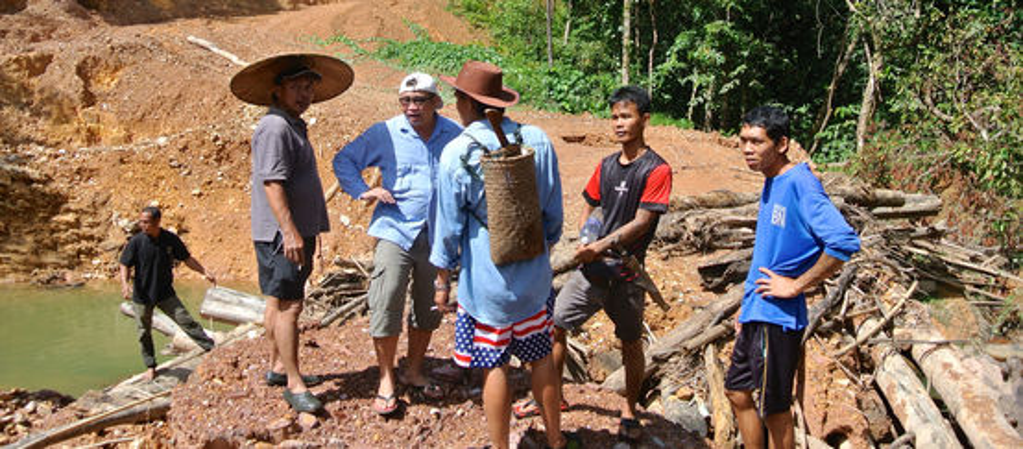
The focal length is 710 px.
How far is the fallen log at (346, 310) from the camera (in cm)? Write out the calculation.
Edge pixels: (319, 326), (367, 297)
Actual size ~ 43.0 cm
Size in pixels = sqrt((367 - 319)**2 + (326 - 297)**2) = 56 px
Depth = focal length * actual size / size in pixels = 710 * 43.0 / 56 = 545.2 cm
